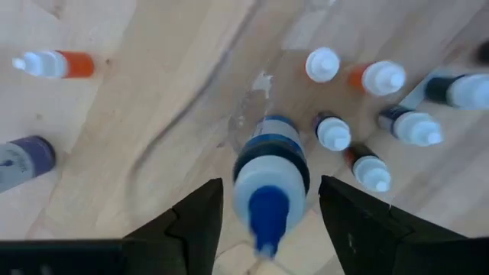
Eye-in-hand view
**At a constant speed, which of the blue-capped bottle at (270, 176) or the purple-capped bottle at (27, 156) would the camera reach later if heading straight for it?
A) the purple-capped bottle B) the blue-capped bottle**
A

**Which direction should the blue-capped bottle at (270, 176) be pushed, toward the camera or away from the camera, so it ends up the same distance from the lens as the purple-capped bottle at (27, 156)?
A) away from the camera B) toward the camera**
A

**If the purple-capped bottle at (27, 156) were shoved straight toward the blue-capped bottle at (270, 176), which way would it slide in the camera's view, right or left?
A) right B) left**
A

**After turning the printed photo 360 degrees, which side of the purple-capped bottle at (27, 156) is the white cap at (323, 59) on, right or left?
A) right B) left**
A

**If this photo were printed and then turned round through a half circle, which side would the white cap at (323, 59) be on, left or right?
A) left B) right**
A

